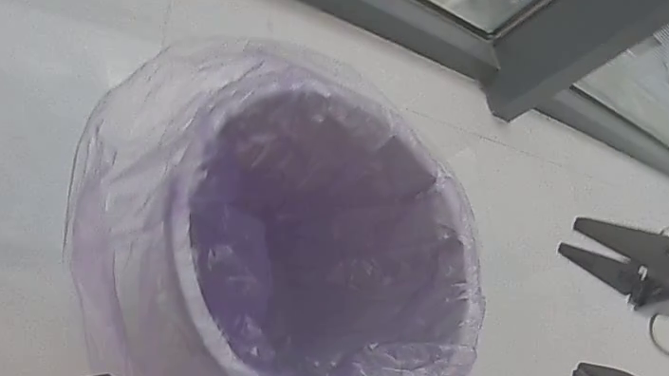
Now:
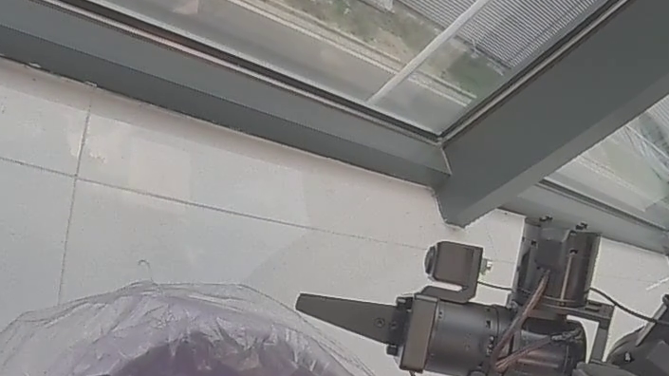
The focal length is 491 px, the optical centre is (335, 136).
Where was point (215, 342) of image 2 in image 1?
[325, 96]
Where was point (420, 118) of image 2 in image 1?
[474, 15]
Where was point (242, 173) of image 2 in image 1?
[311, 42]
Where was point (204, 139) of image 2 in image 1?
[278, 9]
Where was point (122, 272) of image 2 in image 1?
hidden
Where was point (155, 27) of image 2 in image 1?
out of view
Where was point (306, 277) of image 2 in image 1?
hidden
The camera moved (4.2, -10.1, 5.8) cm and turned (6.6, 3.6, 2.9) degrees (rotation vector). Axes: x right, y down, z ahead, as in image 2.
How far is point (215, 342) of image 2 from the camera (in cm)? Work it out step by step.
In image 1: (325, 96)
Lens distortion: too large to triangulate
Estimated depth: about 27.2 cm
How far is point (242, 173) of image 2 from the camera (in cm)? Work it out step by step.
In image 1: (311, 42)
Lens distortion: small
With the camera's turn undone = (311, 42) rotated by (-6.6, -3.6, -2.9) degrees = (277, 101)
Parallax in y = 101 - 173 = -72 px
Pixels from centre = 101 - 136 = -35 px
Depth = (focal length * move down - pixels from centre * move ahead) / parallax = (491 * (-10.1) - (-35) * 5.8) / (-72) = (-4959.1 - (-203)) / (-72) = -4756.1 / (-72) = 66.1 cm
